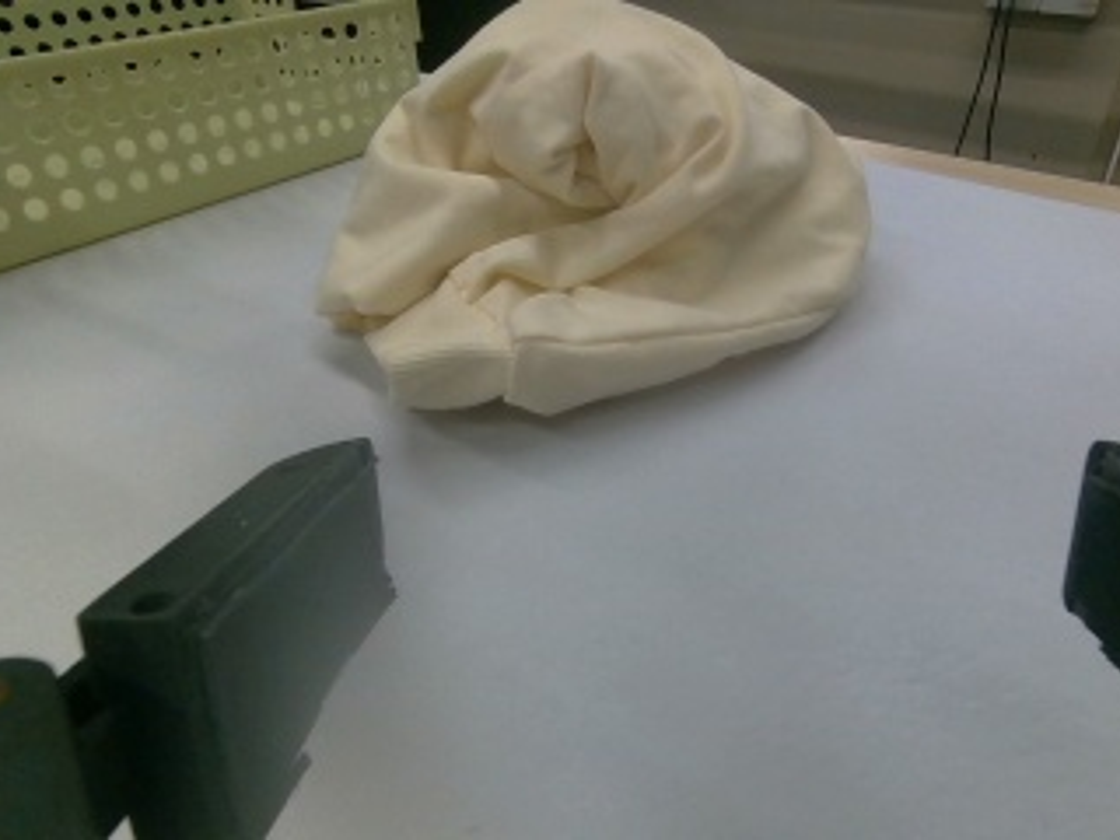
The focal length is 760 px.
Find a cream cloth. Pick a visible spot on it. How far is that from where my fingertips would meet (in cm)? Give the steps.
Where the fingertips would meet: pixel (713, 463), depth ≈ 11.2 cm
Cream cloth: pixel (607, 232), depth ≈ 25.4 cm
Forward = object depth − fingertip depth = 25.4 − 11.2 = 14.2 cm
Right of the fingertips ≈ -2.4 cm
Down from the fingertips ≈ -6.9 cm
Total distance = √(forward² + right² + down²) = √(14.2² + (-2.4)² + (-6.9)²) = 16.0 cm
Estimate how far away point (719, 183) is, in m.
0.25
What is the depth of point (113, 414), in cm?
25.2
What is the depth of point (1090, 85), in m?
1.24
